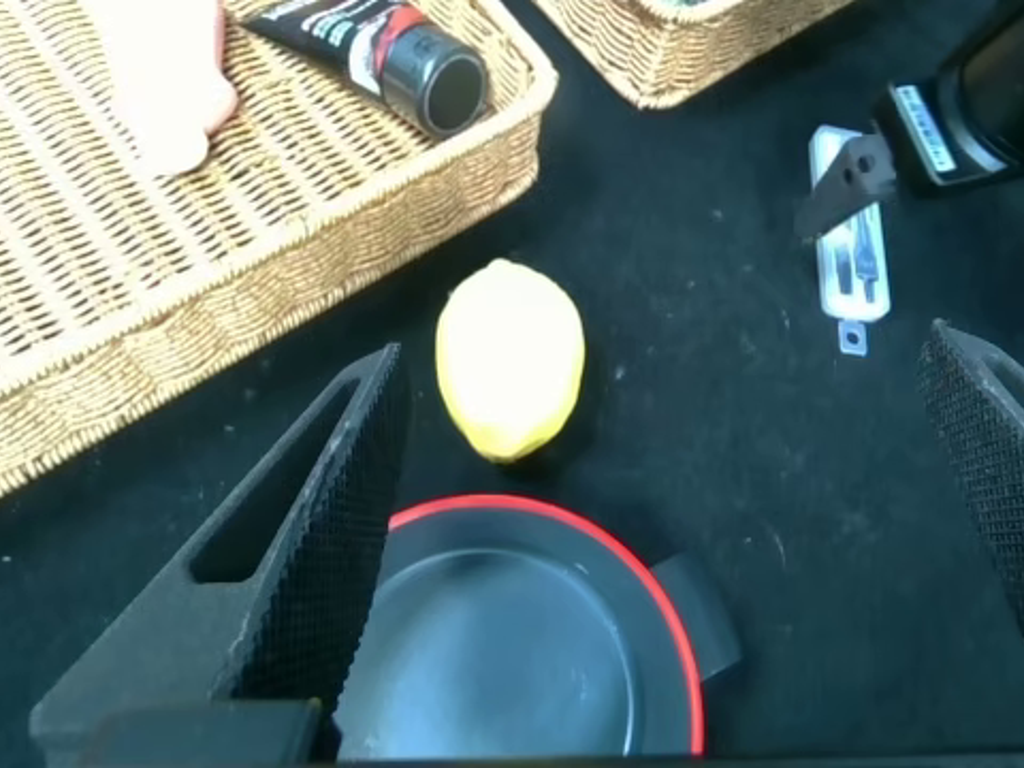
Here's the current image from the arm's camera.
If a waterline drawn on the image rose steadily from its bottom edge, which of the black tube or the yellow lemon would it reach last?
The black tube.
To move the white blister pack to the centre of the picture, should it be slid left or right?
Left.
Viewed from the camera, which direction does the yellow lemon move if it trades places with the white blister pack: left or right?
Right.
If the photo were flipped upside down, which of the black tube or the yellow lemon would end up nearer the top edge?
The yellow lemon.
